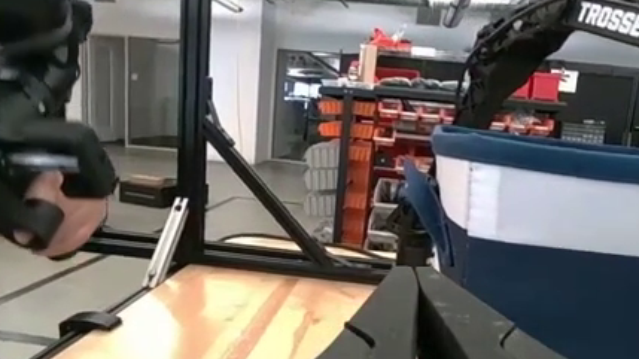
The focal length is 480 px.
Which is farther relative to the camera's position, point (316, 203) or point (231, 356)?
point (316, 203)

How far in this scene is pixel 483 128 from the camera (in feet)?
2.115

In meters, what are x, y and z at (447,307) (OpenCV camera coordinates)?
(0.022, 0.022, 0.078)

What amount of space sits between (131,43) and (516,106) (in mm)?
4378

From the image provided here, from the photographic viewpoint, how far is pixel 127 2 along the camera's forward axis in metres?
5.273

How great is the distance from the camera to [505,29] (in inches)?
21.84

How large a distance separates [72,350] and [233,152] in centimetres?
35.5

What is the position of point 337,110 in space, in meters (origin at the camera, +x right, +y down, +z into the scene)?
(0.113, -0.399, 2.853)

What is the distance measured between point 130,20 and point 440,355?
581.6 cm

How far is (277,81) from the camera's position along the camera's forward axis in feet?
17.355

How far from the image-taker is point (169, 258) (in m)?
0.732

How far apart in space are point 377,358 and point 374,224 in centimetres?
258.0

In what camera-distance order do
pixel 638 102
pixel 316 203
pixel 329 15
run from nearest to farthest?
pixel 316 203 < pixel 638 102 < pixel 329 15

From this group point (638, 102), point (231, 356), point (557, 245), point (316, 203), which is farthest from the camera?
point (638, 102)

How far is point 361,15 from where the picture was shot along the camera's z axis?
5.126 meters

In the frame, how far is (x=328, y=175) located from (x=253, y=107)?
264.5 centimetres

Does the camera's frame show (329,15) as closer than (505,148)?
No

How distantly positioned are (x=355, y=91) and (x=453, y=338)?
272.0 cm

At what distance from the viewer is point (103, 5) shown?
5310mm

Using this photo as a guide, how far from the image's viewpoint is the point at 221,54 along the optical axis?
5356 mm

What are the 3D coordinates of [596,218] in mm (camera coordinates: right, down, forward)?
(101, 14, 166)

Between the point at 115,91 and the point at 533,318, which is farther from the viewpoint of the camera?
the point at 115,91

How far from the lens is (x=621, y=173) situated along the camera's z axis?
6.34 inches
